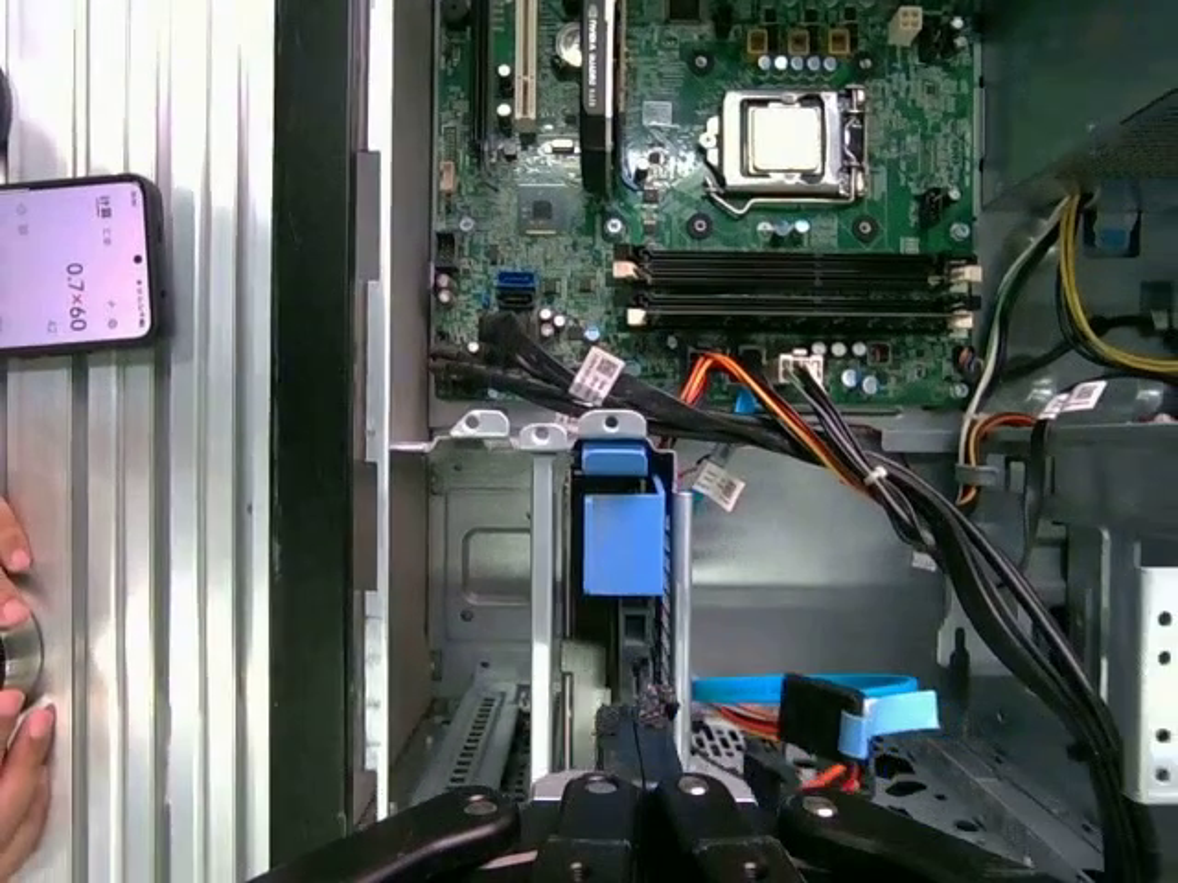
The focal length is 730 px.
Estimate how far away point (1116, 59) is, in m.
0.251
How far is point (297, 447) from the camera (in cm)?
17.2
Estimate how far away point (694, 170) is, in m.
0.328
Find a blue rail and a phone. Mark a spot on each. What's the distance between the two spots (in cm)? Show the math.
Blue rail: at (623, 519), depth ≈ 18.8 cm
Phone: at (74, 263), depth ≈ 33.3 cm
Difference in the image plane ≈ 26.7 cm
Depth difference = 33.3 - 18.8 = 14.5 cm
Total distance = √(difference in the image plane² + depth difference²) = √(26.7² + 14.5²) = 30.4 cm
